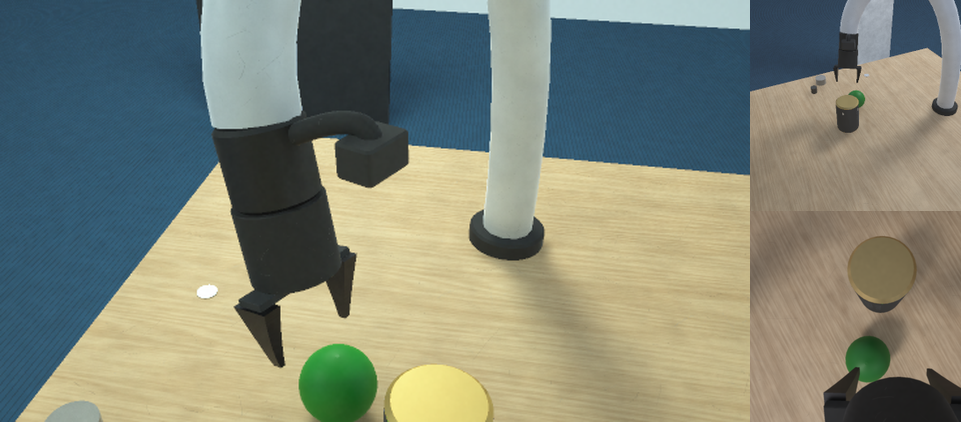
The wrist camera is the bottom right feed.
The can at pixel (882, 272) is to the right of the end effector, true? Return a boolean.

false

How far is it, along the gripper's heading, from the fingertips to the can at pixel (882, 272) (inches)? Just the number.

1.1

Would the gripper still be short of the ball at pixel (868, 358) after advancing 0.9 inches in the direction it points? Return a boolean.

true

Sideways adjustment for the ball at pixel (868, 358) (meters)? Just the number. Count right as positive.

-0.029

